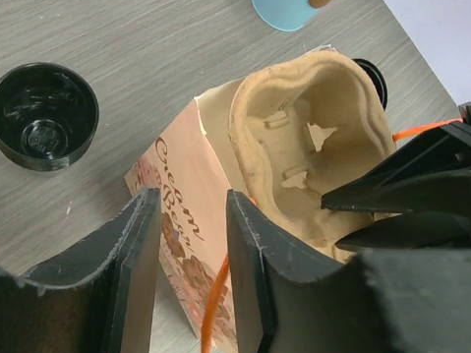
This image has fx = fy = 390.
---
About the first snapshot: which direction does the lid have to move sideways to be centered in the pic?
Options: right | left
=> right
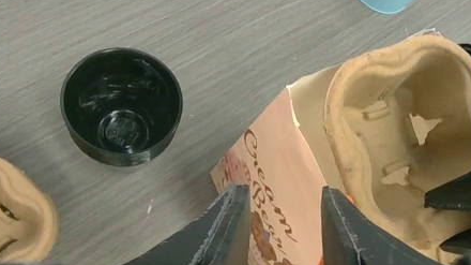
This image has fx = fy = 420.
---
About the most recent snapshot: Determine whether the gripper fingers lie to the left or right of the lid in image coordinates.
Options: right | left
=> right
